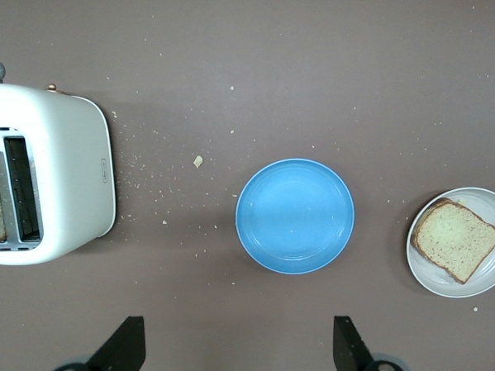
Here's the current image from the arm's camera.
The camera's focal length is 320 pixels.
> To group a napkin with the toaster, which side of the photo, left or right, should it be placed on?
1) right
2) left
2
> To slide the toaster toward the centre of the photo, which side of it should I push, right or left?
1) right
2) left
2
